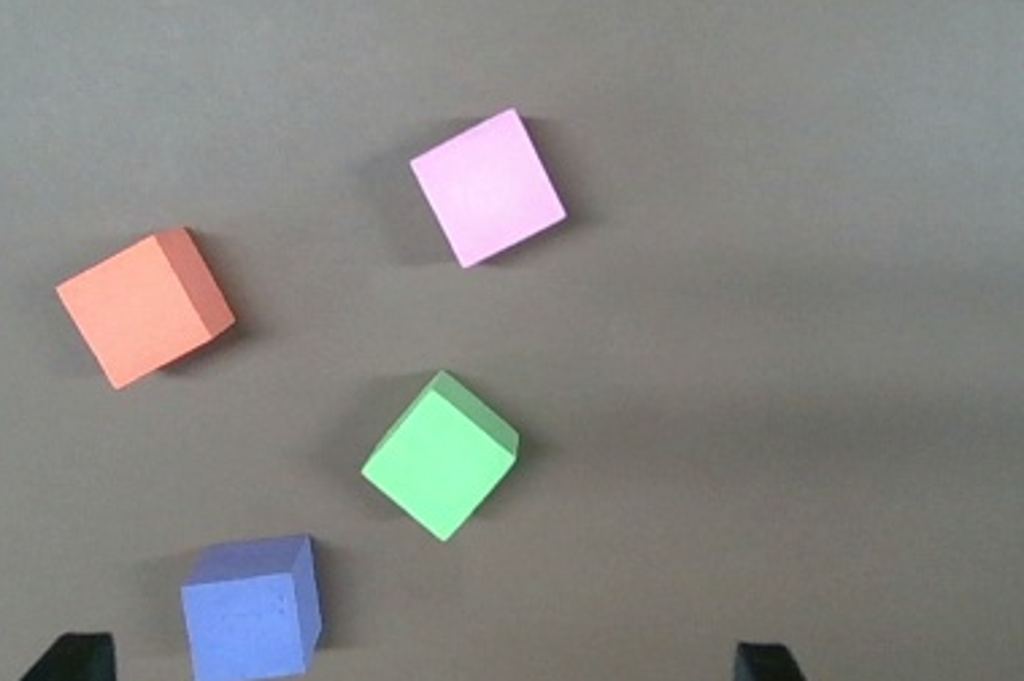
If columns are counted from the image's left edge, is the purple block at (252, 612)'s column number minus the pink block at (487, 182)'s negative or positive?
a) negative
b) positive
a)
The arm sets a ruler down so it separates the pink block at (487, 182) from the purple block at (252, 612). Which side of the ruler is the purple block at (252, 612) on in the image, right or left?
a) left
b) right
a)
Suppose the green block at (449, 449) leans over sideways onto the orange block at (149, 304). Which side of the green block at (449, 449) should be propped, right or left, camera's view?
a) left
b) right
a)
Put a dot at the midpoint of the green block at (449, 449) and the orange block at (149, 304): is the green block at (449, 449) to the dot's left or right?
a) right
b) left
a)
